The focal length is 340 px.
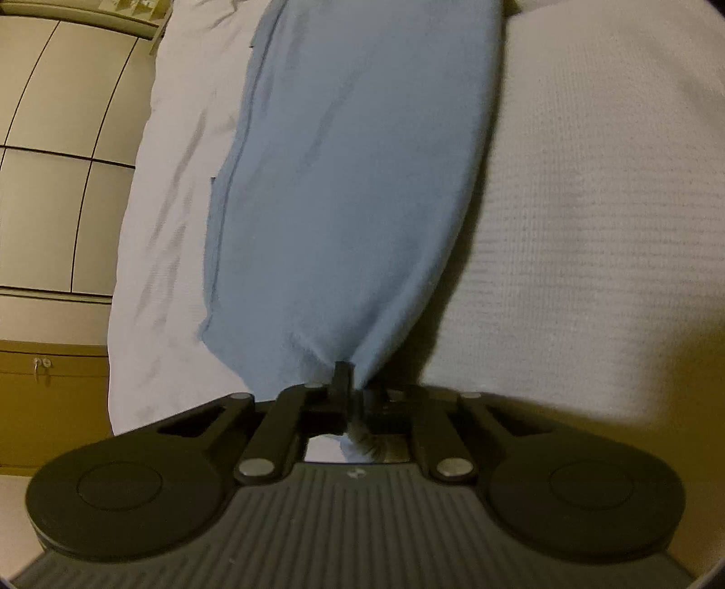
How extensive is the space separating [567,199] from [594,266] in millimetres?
21

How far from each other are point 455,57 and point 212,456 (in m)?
0.17

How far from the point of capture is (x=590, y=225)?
0.242 feet

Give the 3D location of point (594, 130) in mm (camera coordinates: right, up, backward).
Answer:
(70, 49, -72)

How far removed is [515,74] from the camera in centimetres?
9.4

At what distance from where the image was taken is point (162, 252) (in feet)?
1.35

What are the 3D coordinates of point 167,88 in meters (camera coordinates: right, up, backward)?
(-0.458, 0.507, -0.609)

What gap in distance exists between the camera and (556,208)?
0.08 metres

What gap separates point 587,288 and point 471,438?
0.162 feet

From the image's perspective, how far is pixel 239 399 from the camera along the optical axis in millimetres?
90

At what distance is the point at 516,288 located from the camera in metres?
0.09

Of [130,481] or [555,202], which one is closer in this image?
[130,481]

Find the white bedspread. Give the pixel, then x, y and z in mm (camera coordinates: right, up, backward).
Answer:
(589, 227), at (62, 19, -74)

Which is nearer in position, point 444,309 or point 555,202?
point 555,202

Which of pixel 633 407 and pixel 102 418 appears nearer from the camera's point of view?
pixel 633 407

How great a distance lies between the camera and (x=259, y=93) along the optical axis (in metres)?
0.25

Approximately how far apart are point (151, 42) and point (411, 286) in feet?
7.23

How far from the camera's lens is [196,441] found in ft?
0.22
